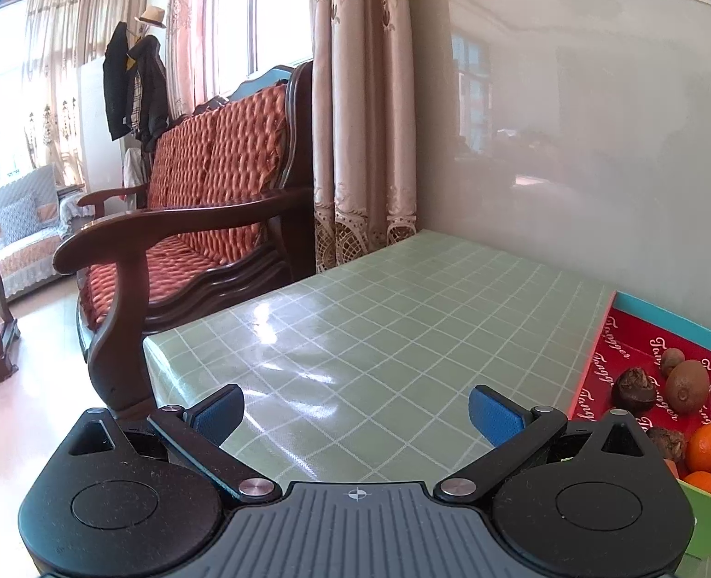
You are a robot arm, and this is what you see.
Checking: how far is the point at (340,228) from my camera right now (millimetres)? ~657 millimetres
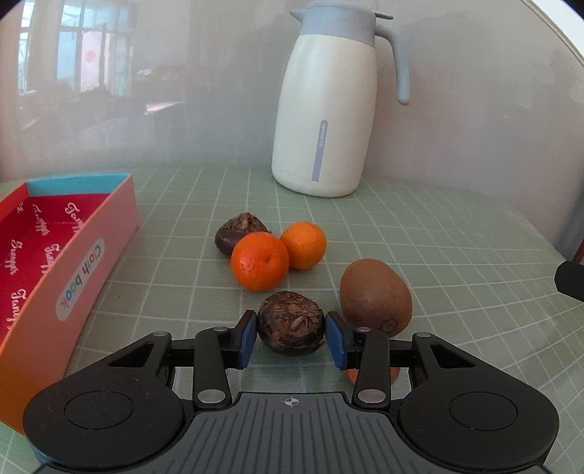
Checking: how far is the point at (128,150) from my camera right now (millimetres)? ~387 millimetres
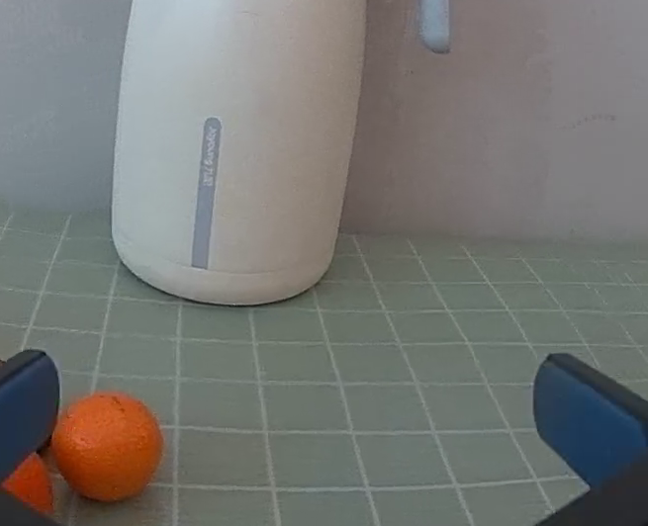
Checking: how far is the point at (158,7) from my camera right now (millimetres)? ~331 millimetres
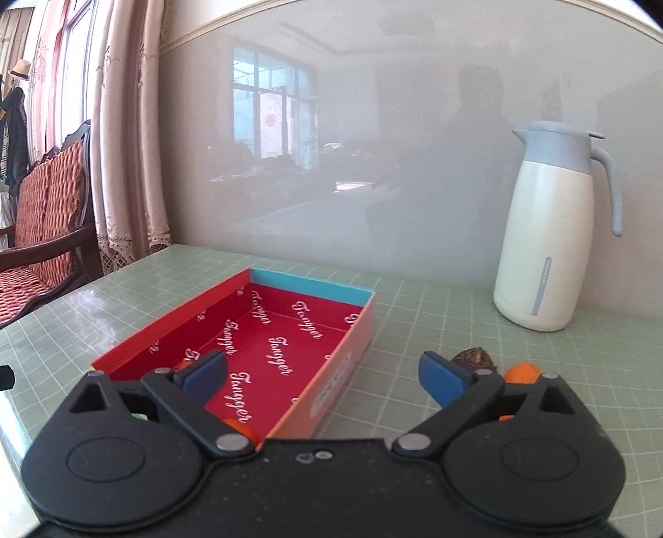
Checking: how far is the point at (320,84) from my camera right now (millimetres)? ~452 millimetres
